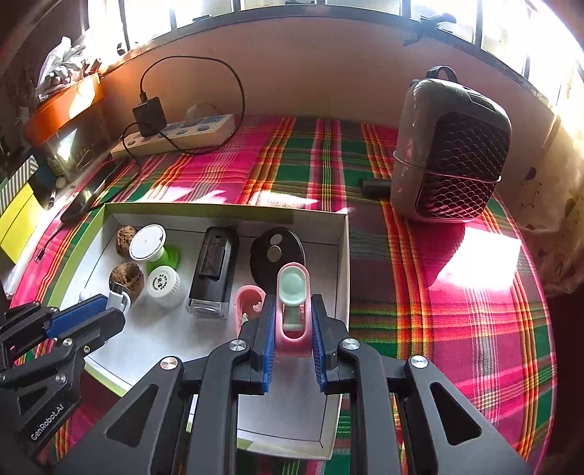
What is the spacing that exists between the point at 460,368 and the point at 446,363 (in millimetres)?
14

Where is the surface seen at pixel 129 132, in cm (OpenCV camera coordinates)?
(-40.9, -28.4, 40.7)

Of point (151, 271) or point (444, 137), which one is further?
point (151, 271)

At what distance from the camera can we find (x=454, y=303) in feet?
0.457

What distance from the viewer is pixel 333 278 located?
157 mm

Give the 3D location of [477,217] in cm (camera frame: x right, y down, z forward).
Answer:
(22.2, -3.2, 19.7)

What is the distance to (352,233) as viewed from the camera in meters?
0.186

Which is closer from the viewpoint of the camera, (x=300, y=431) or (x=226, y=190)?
(x=300, y=431)

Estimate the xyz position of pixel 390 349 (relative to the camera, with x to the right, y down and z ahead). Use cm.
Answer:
(6.5, 6.8, 12.5)

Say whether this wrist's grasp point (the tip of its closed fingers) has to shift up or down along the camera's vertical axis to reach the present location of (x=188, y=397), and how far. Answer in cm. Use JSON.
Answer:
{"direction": "down", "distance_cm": 1.9}

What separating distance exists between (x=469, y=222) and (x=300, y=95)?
0.327 meters

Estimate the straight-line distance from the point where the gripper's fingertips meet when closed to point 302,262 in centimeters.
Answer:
2.8

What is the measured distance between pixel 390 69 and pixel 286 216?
0.323m

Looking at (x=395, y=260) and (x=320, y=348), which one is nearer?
(x=320, y=348)

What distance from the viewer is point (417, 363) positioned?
6.3cm

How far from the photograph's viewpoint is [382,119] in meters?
0.329

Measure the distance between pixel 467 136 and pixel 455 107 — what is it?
2.4cm

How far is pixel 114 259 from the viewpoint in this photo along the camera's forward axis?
173 mm

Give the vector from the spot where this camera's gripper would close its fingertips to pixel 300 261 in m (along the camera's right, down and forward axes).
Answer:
(0.005, -0.026, 0.009)

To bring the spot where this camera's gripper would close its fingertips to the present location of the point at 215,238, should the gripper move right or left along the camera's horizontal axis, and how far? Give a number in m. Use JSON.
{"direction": "left", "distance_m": 0.055}

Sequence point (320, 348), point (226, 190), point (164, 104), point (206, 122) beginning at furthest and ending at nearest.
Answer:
1. point (164, 104)
2. point (206, 122)
3. point (226, 190)
4. point (320, 348)

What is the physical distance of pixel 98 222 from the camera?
6.59 inches

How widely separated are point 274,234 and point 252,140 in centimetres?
21.2

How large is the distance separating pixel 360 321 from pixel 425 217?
0.112 metres

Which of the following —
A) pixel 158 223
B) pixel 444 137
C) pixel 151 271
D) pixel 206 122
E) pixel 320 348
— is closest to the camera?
pixel 320 348

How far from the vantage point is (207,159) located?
0.274m

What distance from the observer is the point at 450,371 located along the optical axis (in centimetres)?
10.8
